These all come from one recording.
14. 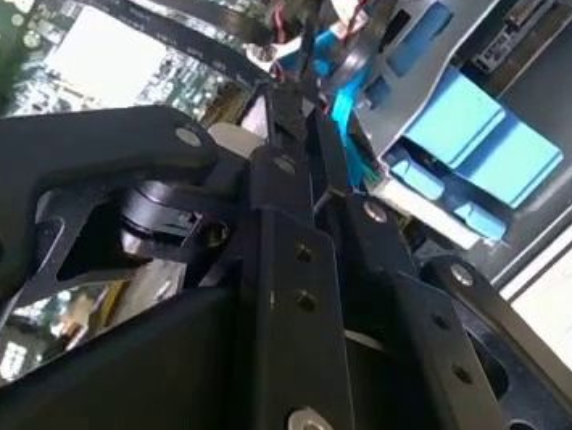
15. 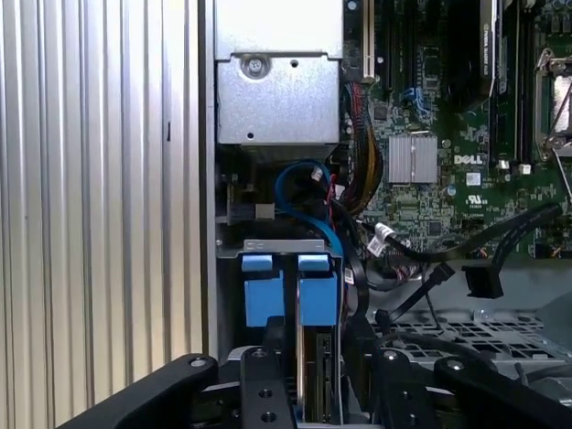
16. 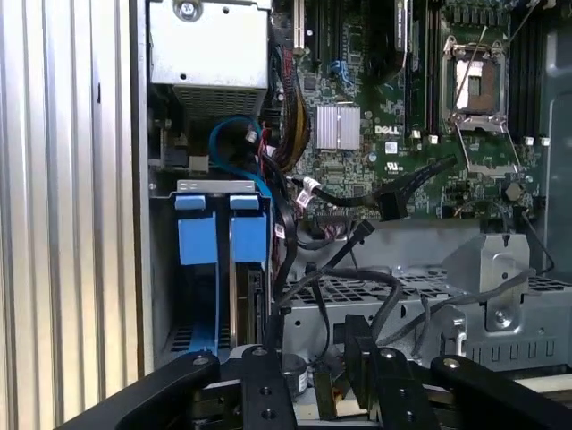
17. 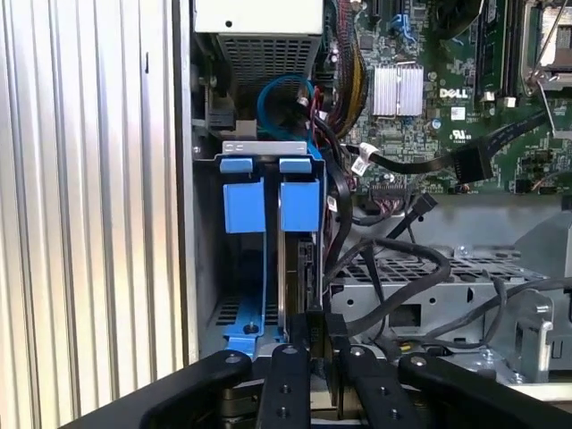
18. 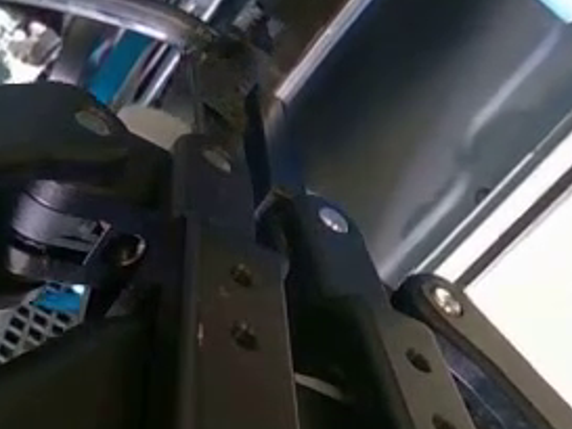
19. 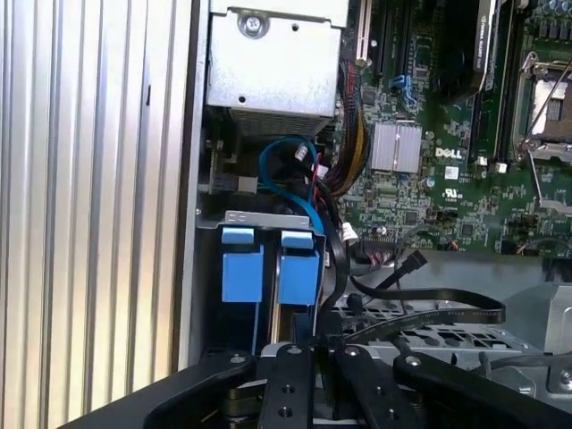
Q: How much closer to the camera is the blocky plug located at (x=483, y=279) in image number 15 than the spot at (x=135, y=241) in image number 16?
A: 3.4 centimetres
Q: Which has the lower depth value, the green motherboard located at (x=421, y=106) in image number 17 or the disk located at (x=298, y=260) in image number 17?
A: The disk
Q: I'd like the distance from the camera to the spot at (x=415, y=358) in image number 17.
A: 11.2 centimetres
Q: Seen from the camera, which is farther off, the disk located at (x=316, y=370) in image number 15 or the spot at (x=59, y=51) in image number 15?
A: The spot at (x=59, y=51) in image number 15
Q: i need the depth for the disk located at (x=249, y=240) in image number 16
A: 20.7 centimetres
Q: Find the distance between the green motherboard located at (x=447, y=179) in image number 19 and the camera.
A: 32.9 centimetres
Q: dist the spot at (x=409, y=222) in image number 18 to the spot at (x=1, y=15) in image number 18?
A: 17.7 centimetres
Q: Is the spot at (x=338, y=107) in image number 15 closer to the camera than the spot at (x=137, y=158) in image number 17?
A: Yes
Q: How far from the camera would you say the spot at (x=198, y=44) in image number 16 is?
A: 18.7 centimetres
